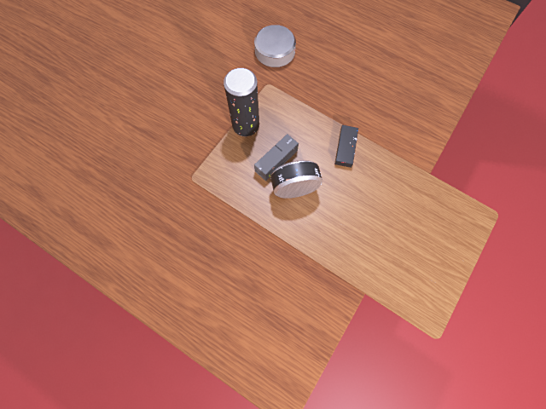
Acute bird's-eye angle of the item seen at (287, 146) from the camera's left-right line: 46°
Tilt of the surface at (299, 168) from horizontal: 4°
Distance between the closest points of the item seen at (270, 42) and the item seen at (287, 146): 17.4 cm
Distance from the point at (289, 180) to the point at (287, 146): 10.0 cm
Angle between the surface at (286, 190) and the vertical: 0°
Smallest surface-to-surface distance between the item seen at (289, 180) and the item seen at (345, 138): 4.9 cm
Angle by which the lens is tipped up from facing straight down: 19°
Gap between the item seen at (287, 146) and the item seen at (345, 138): 7.2 cm
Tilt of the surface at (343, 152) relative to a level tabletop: 0°
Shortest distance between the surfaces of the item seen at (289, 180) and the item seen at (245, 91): 10.7 cm
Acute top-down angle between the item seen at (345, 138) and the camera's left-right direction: 78°
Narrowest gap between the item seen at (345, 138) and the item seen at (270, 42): 18.4 cm
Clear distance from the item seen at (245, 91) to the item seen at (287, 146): 5.4 cm
